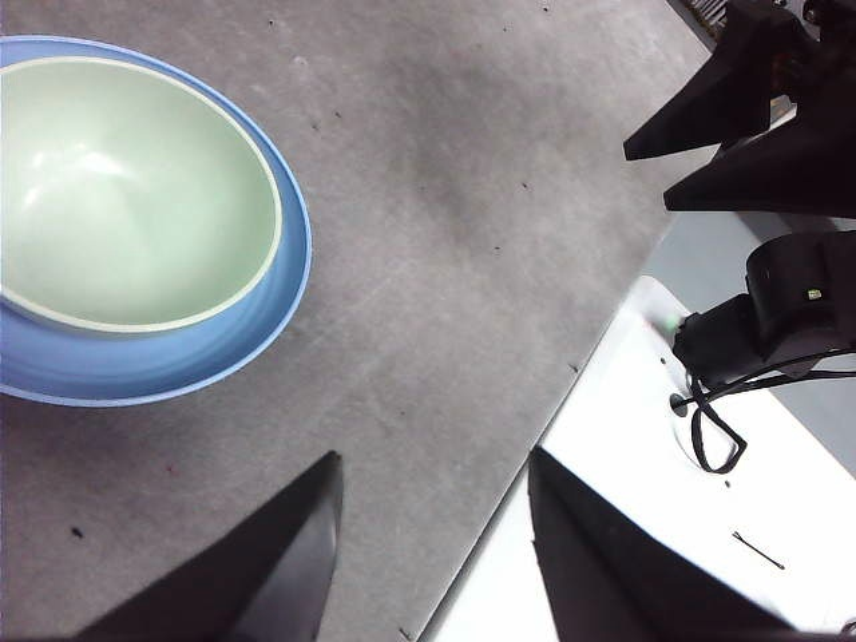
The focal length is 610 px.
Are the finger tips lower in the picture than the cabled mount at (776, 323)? yes
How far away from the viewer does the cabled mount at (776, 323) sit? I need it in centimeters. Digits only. 41.5
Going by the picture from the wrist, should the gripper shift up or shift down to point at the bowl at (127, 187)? up
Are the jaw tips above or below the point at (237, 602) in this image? above
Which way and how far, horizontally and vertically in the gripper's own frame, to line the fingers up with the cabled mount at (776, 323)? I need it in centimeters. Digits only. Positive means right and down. 22.9, 7.5
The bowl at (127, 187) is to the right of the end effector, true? no
